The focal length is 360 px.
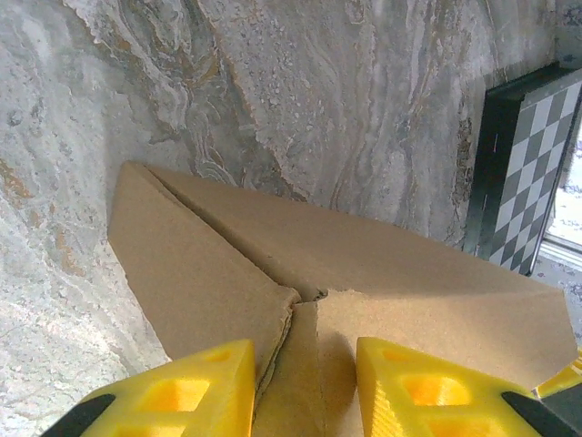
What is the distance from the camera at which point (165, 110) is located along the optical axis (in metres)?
0.205

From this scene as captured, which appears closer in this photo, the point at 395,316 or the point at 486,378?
the point at 486,378

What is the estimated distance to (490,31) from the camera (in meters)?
0.368

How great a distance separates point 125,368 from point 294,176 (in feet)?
0.612

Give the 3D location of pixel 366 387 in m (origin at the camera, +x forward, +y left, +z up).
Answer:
(0.074, -0.015, -0.035)

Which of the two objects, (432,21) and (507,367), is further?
(432,21)

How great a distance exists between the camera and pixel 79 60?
173mm

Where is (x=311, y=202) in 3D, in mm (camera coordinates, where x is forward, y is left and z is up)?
(303, -14, 14)

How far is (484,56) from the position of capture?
37.6 centimetres

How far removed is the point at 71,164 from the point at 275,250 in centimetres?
13.4

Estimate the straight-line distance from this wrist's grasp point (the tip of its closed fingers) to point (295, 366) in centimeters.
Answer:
0.5

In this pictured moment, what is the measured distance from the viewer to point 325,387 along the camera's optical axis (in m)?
0.091

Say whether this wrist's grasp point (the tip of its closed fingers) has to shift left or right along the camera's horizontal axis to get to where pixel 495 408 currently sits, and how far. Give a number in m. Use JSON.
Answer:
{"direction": "right", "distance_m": 0.031}

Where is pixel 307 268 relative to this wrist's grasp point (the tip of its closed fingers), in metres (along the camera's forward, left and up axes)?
(0.020, -0.003, 0.020)

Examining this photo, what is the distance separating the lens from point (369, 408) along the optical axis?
2.74 inches

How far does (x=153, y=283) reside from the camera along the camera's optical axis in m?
0.174

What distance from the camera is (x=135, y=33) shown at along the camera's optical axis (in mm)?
182

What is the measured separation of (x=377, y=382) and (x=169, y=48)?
0.198 m

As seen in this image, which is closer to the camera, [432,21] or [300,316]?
[300,316]

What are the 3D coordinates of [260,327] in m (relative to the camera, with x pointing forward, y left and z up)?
(0.105, 0.010, -0.032)

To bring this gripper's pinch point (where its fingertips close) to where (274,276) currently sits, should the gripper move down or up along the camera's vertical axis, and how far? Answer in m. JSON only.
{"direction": "up", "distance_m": 0.017}

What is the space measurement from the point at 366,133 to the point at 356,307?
0.237 m

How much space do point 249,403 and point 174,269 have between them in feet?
0.292

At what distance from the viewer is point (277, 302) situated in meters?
0.100

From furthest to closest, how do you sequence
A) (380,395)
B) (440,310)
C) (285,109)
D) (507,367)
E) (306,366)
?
(285,109)
(507,367)
(440,310)
(306,366)
(380,395)

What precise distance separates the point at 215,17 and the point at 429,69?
21.6 cm

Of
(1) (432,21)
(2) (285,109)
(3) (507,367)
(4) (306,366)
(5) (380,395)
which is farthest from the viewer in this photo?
(1) (432,21)
